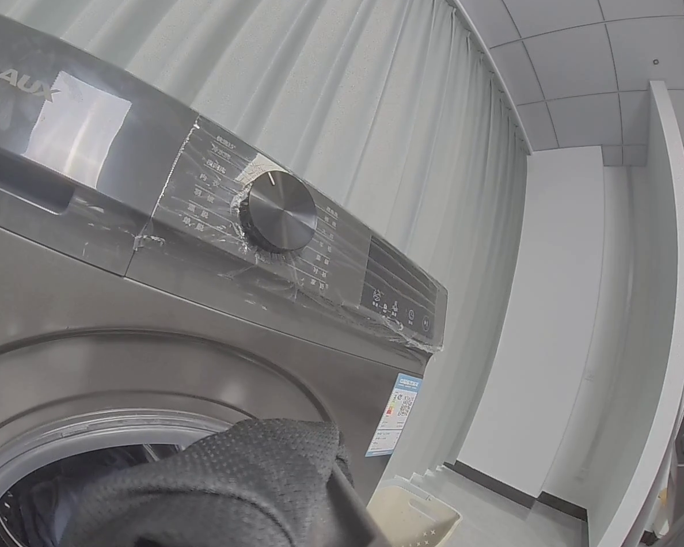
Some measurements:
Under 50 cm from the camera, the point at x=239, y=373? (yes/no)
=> Yes
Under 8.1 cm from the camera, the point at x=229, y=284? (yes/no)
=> No
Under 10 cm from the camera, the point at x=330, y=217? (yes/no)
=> No
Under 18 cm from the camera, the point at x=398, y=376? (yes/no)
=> No
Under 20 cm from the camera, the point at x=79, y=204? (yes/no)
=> Yes
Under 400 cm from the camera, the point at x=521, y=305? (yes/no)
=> Yes
